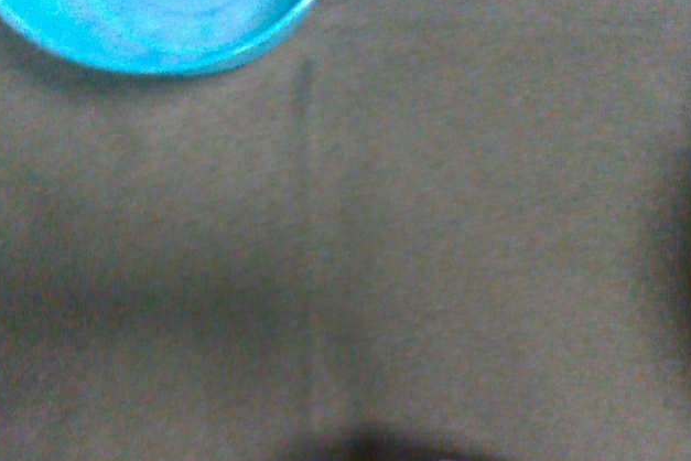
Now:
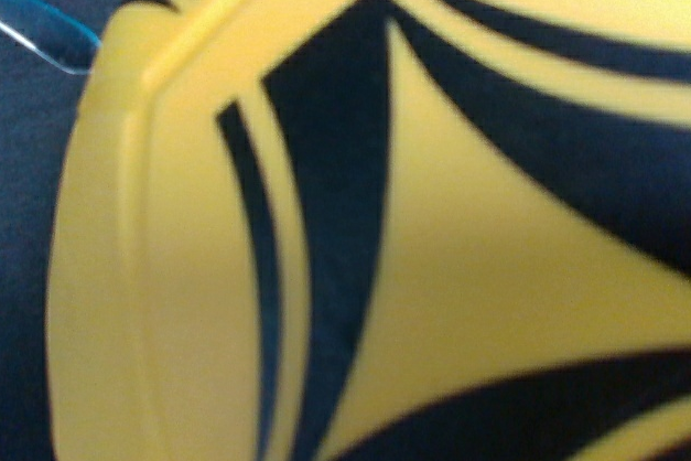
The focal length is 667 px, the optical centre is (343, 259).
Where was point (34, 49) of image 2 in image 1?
out of view
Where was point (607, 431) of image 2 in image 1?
out of view
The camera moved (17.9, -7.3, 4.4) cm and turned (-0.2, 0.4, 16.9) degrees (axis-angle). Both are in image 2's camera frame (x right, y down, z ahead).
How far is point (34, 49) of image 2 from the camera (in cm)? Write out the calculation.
In image 1: out of view, so can't triangulate
Depth by eye ≈ 18.5 cm
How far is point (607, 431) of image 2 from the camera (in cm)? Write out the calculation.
In image 1: out of view, so can't triangulate
Depth by eye ≈ 4.1 cm
